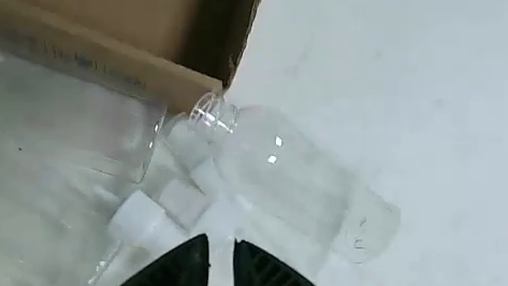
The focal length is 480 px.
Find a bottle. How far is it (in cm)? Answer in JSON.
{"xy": [273, 167], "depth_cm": 27.0}
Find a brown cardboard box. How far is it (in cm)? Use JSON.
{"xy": [156, 18], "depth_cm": 26.7}
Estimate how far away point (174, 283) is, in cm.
11.8
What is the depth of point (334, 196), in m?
0.276
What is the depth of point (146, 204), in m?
0.249
